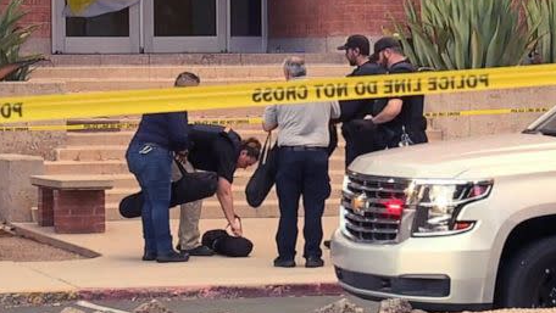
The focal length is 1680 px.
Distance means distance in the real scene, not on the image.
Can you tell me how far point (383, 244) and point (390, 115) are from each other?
4.53m

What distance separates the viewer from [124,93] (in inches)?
363

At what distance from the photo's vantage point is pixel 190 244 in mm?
14427

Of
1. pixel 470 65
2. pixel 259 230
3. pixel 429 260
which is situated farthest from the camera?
pixel 470 65

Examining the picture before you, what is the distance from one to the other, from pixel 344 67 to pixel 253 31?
3.67m

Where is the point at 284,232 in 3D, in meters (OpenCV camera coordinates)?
(0.05, 0.61, 13.56)

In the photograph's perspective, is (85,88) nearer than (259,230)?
No

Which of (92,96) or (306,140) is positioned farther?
(306,140)

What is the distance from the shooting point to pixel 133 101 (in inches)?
358

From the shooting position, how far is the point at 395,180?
364 inches

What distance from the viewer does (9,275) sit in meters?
13.3

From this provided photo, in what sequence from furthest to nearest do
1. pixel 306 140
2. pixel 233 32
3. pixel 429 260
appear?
pixel 233 32 → pixel 306 140 → pixel 429 260

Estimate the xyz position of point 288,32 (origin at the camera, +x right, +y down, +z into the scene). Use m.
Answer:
(0.15, -1.75, 23.71)

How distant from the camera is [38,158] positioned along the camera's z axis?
1718 cm

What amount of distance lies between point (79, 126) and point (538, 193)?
9313mm

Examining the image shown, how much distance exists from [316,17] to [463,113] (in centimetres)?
454

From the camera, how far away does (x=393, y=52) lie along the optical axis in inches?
556

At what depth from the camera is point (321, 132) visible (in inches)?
521

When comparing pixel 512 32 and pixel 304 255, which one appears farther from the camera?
pixel 512 32

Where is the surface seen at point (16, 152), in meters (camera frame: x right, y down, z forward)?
(-2.80, -0.04, 17.97)

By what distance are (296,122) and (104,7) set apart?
10.6 m

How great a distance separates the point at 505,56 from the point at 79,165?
5.18 m

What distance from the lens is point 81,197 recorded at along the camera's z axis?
15804mm
